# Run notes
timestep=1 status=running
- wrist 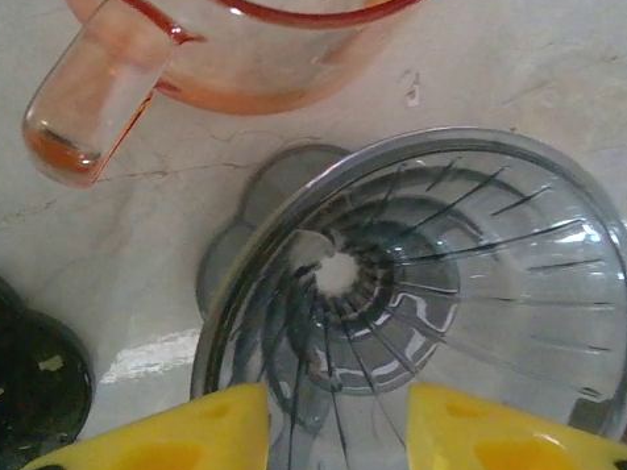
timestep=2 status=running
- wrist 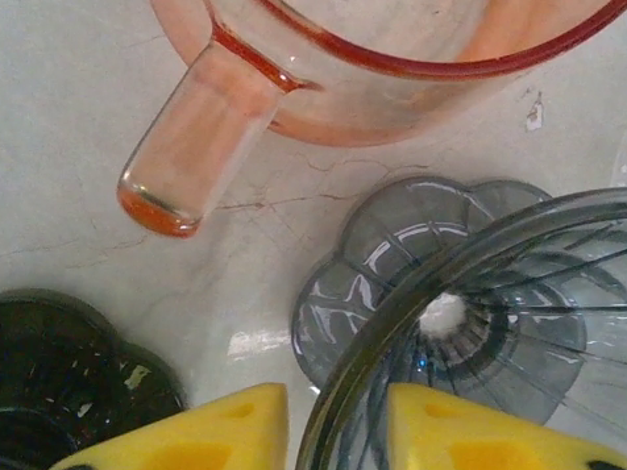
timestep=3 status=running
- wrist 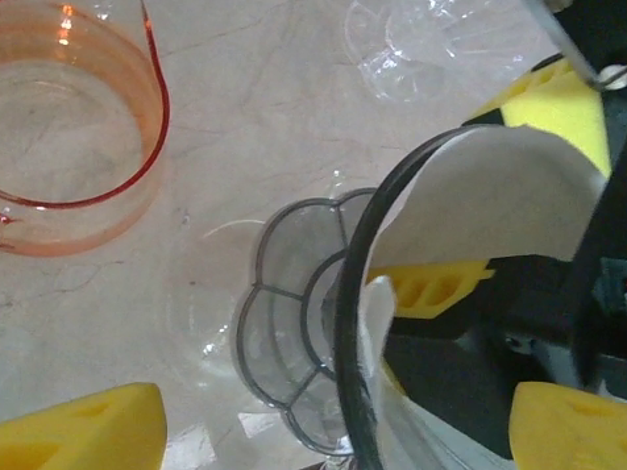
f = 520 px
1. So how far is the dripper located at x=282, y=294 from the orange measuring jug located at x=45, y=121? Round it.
Looks like 16 cm.
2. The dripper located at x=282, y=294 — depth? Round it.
It's about 18 cm away.
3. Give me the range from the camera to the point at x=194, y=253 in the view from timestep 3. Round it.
The depth is 28 cm.
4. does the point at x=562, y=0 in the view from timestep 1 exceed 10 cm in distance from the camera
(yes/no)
Yes.
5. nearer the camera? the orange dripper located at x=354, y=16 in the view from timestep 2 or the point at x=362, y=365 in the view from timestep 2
The nearer one is the point at x=362, y=365 in the view from timestep 2.
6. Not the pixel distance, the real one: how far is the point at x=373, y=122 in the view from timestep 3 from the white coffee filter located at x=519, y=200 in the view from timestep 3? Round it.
Straight line: 21 cm.
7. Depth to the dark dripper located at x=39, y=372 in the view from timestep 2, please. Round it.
Its depth is about 15 cm.
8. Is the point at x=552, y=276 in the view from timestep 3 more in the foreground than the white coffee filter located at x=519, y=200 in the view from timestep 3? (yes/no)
Yes.
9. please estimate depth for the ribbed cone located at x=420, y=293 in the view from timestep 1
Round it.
I'd estimate 18 cm.
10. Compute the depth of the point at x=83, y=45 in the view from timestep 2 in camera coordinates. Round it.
Around 14 cm.
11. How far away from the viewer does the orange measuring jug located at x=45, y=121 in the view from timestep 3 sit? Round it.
Roughly 25 cm.
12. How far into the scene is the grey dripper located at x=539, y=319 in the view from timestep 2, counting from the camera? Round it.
Roughly 15 cm.
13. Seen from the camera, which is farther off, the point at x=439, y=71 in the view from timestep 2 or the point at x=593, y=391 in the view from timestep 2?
The point at x=593, y=391 in the view from timestep 2 is deeper.
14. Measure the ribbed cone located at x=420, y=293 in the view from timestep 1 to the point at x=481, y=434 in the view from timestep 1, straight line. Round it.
Close to 11 cm.
